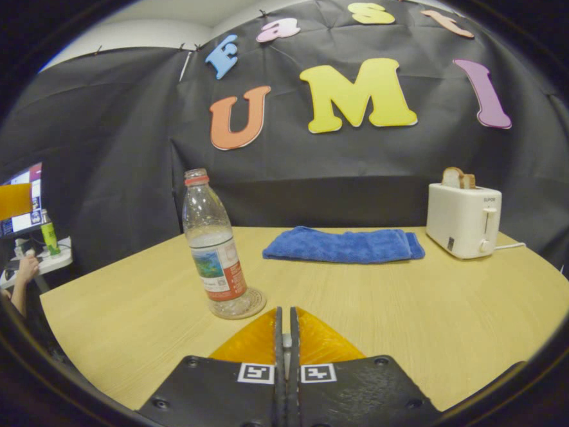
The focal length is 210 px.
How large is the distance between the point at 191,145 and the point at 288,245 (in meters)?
0.69

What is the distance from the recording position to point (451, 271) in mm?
303

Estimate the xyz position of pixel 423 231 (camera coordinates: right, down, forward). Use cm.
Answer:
(43.2, 5.3, 55.8)

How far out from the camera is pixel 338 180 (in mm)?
677

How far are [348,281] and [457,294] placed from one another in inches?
7.91

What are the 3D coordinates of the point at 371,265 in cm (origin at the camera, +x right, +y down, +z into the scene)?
(17.5, 11.5, 38.8)

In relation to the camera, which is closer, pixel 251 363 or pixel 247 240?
pixel 251 363

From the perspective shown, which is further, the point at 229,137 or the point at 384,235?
the point at 229,137

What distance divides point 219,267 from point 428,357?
0.939ft

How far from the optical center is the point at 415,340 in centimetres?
17.1

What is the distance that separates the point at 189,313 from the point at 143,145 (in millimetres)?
949

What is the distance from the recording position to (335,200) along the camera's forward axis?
70.7 centimetres

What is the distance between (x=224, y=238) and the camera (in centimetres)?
25.6

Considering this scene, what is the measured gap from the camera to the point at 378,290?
29.9cm

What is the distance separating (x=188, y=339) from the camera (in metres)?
0.21

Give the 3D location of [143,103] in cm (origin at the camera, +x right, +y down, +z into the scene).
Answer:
(-73.3, -69.1, 79.2)

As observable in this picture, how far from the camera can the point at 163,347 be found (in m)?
0.19

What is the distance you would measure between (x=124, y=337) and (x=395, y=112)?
885mm

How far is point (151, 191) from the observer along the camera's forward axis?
33.51 inches

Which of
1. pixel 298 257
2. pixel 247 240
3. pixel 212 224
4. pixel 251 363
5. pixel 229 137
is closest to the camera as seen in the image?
pixel 251 363

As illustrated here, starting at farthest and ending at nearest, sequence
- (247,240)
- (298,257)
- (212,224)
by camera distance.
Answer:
(247,240) > (298,257) > (212,224)

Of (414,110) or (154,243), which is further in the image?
(154,243)

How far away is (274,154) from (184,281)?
22.33 inches
